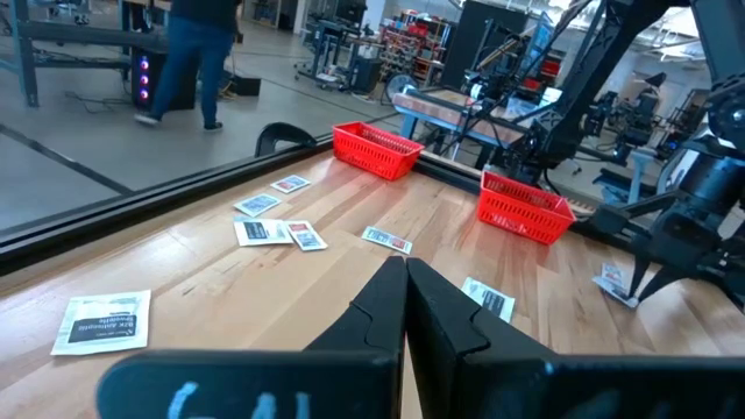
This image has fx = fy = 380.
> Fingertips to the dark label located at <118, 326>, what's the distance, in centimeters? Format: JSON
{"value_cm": 24.9}
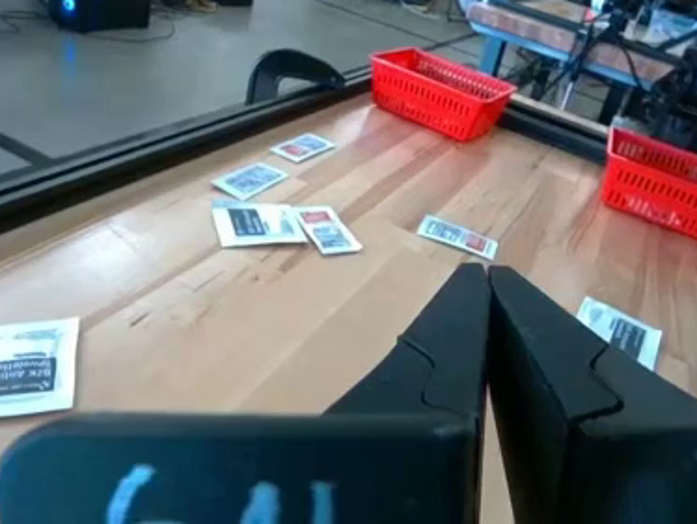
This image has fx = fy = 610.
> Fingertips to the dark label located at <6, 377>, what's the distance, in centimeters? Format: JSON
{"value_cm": 25.1}
